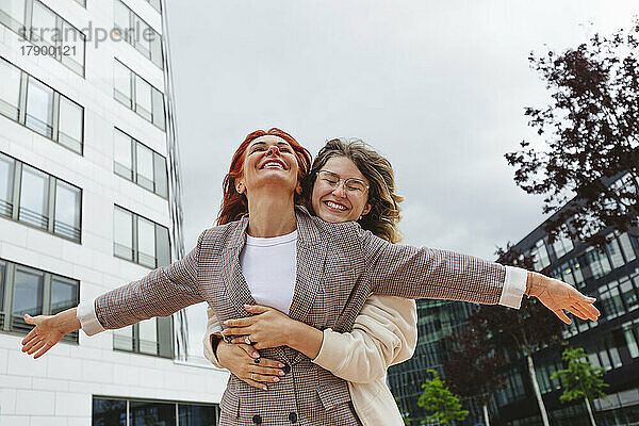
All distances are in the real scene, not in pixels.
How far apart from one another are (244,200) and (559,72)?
10105 mm

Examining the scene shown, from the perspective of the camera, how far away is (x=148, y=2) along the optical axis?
781 inches

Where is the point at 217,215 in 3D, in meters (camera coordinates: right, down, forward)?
(-0.53, 0.01, 3.26)

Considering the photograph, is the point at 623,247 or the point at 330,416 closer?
the point at 330,416

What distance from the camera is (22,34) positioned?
14.1 meters

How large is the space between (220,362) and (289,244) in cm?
58

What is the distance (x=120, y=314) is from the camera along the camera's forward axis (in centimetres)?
290

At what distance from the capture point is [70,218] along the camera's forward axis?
14.5 m

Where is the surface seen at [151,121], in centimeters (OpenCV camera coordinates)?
(-500, -272, 1855)

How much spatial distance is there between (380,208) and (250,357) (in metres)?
1.29

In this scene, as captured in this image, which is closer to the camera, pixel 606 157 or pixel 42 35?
pixel 606 157

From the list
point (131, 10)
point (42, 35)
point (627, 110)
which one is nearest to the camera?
point (627, 110)

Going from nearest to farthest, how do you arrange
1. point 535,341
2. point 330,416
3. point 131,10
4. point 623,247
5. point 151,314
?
point 330,416, point 151,314, point 131,10, point 535,341, point 623,247

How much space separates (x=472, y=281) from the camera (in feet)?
8.39

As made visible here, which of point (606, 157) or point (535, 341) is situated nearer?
point (606, 157)

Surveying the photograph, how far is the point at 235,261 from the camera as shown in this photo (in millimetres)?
2654

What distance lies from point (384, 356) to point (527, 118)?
34.2 feet

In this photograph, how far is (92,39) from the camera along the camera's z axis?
55.3 ft

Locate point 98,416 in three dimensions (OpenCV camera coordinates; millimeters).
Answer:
(-4770, 4402, 13422)

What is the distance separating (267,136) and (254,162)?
23 centimetres

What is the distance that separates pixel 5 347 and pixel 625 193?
1124cm

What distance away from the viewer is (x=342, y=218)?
3.14 metres

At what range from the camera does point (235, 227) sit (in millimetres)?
2873
